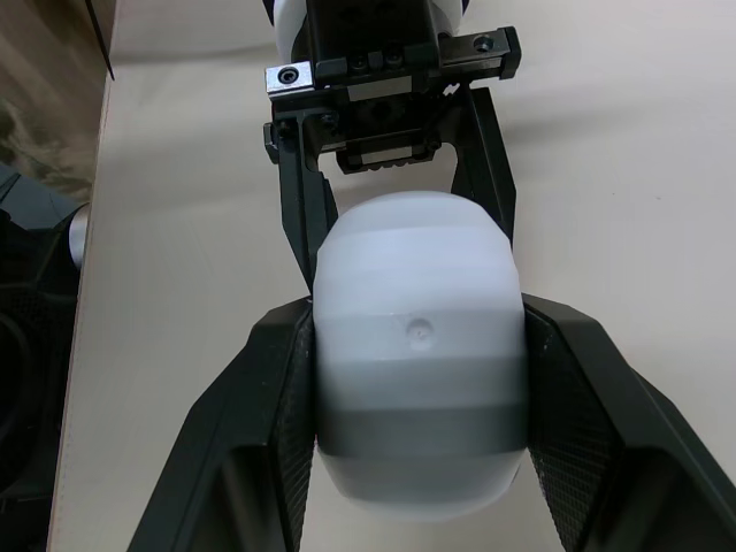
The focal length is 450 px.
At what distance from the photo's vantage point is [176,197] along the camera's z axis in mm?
219

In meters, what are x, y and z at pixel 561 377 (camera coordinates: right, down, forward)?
(0.029, 0.015, 0.068)

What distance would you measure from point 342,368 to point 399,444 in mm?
16

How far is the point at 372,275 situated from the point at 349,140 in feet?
0.26

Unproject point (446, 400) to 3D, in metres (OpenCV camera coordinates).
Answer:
(0.013, 0.020, 0.075)

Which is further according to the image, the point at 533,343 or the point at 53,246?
the point at 53,246

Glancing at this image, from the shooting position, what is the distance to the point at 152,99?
9.34 inches

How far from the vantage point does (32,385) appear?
0.841 ft

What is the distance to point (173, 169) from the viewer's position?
224 millimetres

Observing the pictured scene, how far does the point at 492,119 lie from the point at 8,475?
12.19 inches

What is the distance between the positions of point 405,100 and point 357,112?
0.049ft

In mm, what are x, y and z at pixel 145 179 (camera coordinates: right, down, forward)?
(-115, -50, 225)

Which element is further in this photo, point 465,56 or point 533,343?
point 465,56

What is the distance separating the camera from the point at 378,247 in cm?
8.3

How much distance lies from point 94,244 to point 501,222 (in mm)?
197

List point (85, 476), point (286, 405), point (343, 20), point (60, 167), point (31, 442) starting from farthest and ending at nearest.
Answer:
point (60, 167)
point (31, 442)
point (85, 476)
point (343, 20)
point (286, 405)

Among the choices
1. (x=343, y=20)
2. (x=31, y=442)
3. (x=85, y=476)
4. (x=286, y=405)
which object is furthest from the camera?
(x=31, y=442)

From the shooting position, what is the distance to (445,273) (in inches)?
3.10

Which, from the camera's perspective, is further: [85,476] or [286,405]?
[85,476]

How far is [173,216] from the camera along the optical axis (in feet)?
0.71

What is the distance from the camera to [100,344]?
205 mm

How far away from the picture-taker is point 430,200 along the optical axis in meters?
0.09

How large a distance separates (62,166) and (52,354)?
0.51 m
